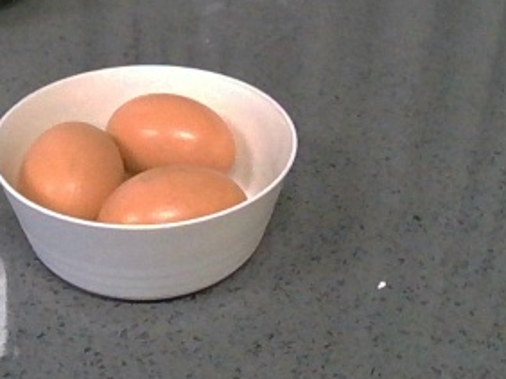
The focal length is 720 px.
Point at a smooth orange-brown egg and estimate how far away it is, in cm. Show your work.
Pixel: (173, 133)
Edge pixels: (108, 132), (235, 135)
Span in the image = √((235 − 108)² + (135 − 132)²) = 127 px
True span ≈ 5.4 cm
Distance = focal length × true span ÷ span in the image = 720 × 5.4 ÷ 127 = 30.6 cm
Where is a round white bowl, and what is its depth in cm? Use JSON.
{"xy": [142, 255], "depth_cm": 23.9}
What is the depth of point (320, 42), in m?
0.471
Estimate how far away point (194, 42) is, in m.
0.475
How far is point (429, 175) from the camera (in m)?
0.334
